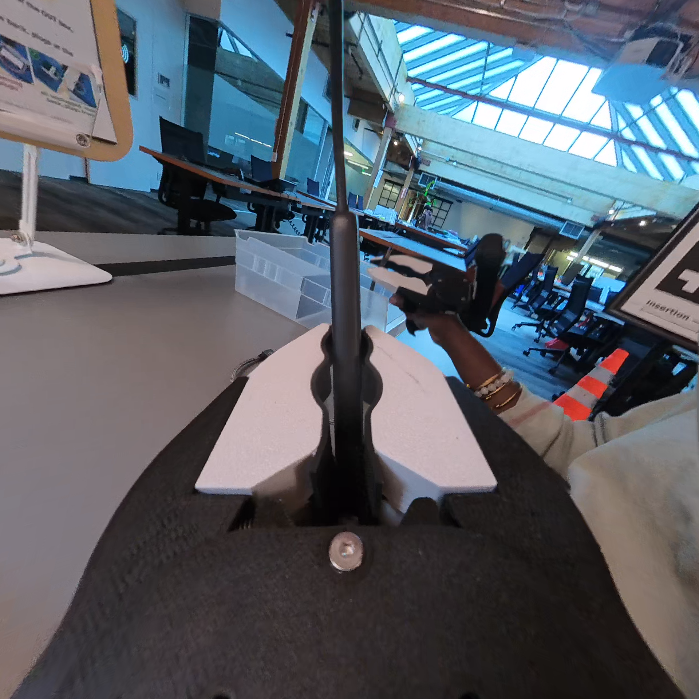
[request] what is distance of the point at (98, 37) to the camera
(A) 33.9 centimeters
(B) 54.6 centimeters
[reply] A
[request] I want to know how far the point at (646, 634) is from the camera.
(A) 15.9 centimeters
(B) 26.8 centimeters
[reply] A
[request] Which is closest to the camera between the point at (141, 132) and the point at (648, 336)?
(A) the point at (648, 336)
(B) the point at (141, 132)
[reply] A
